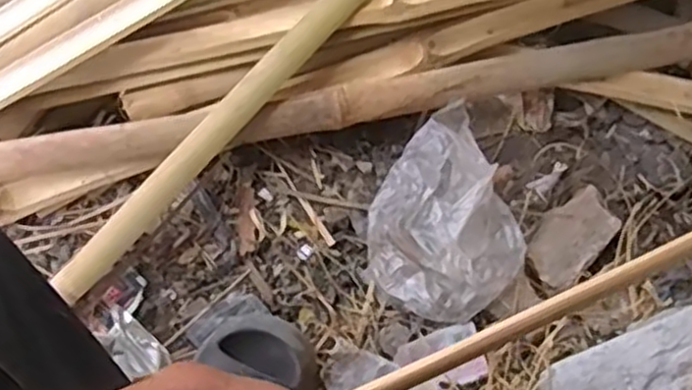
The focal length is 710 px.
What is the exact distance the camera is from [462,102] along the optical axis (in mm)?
777

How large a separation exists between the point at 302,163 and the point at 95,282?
25.5 centimetres

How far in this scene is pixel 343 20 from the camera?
0.741 metres

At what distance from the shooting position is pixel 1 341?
1.493 ft

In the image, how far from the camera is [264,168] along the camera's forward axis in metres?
0.795

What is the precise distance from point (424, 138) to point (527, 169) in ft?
0.431

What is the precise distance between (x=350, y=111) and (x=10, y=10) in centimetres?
36.9

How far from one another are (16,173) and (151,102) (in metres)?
0.157

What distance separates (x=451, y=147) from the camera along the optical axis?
731 millimetres

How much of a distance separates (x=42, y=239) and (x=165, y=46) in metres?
0.246

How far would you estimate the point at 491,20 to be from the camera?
0.776 m

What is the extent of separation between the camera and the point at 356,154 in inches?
31.91

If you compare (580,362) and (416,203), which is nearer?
(580,362)

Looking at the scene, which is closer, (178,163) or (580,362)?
(580,362)

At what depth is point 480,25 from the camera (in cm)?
77.8

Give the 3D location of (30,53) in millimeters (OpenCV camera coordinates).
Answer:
(-322, -143, 737)

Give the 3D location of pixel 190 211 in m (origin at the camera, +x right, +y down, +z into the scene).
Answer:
(-0.169, 0.019, 0.773)

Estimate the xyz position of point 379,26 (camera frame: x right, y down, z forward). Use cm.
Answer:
(3.4, -17.3, 75.4)

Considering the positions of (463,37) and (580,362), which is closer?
(580,362)

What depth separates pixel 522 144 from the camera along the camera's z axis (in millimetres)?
815

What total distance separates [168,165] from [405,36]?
0.932ft
